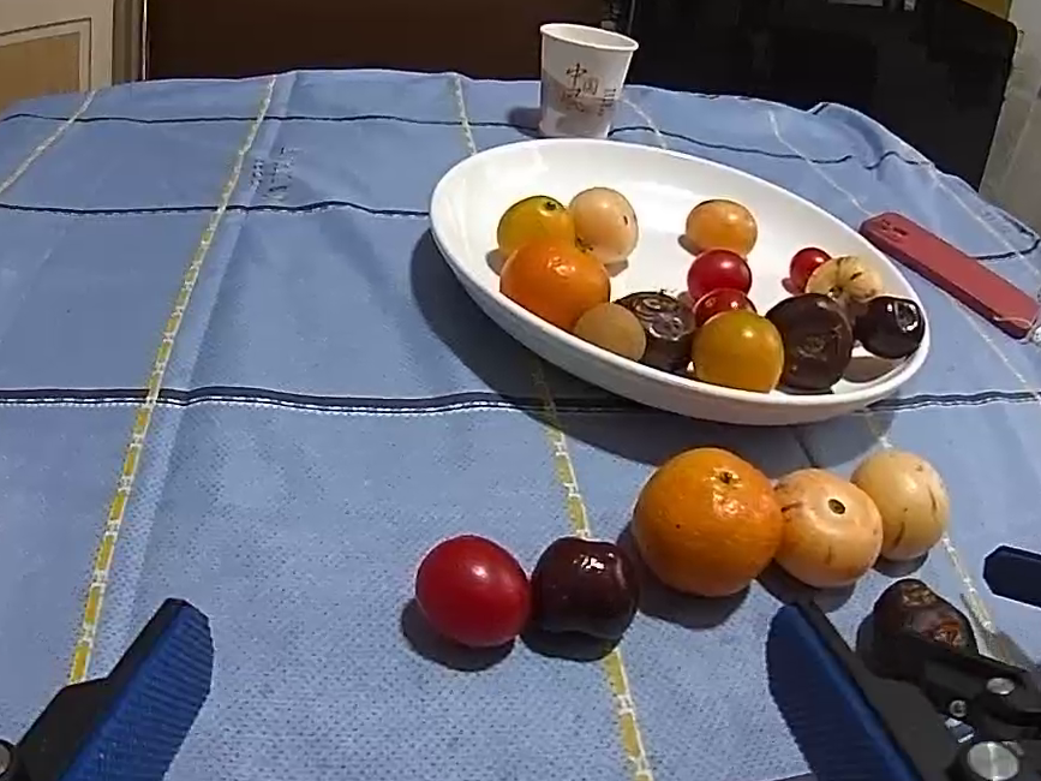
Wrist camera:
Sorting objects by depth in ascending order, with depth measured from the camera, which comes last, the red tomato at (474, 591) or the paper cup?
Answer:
the paper cup
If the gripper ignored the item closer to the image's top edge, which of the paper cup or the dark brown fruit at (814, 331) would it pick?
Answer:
the dark brown fruit
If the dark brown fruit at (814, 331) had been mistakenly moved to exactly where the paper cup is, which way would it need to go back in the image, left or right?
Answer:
right
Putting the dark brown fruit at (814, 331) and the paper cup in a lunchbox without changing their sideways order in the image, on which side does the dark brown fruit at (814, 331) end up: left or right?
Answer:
right
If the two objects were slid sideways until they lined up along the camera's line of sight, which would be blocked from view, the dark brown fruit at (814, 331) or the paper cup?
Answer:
the paper cup
